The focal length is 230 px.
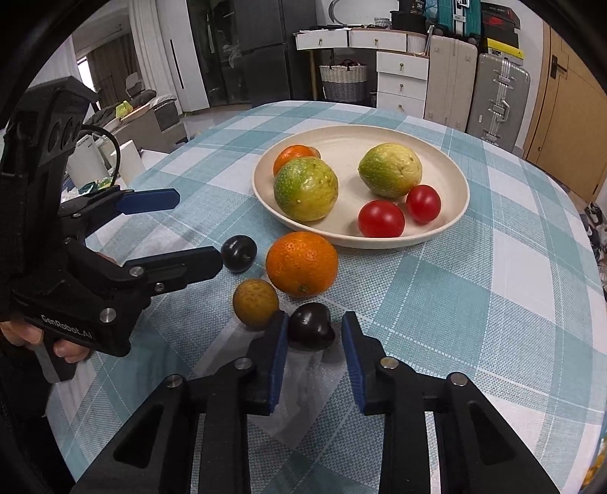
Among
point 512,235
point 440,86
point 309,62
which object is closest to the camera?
point 512,235

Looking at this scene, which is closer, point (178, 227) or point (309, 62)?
point (178, 227)

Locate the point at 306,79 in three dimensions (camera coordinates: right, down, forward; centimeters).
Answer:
(-7.3, -154.0, 150.4)

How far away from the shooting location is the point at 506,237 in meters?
0.162

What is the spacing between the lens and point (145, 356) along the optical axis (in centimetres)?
12.4

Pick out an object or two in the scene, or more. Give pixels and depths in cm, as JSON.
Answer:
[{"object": "small yellow-brown fruit", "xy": [255, 302], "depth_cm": 11.9}]

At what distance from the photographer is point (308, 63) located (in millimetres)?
1389

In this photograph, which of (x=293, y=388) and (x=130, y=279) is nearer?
(x=130, y=279)

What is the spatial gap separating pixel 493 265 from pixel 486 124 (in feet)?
4.885

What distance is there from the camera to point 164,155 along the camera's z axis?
572 millimetres

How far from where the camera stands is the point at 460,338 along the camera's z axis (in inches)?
4.65

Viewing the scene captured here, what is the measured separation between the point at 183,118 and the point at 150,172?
10.573 ft

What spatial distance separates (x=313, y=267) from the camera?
0.390 ft

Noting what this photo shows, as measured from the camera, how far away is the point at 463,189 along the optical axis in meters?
0.166

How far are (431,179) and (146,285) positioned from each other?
24.7 centimetres

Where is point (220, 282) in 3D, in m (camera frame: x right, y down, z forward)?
(-0.068, 0.014, 0.158)

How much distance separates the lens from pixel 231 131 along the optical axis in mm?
359

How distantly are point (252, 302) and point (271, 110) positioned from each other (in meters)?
0.463
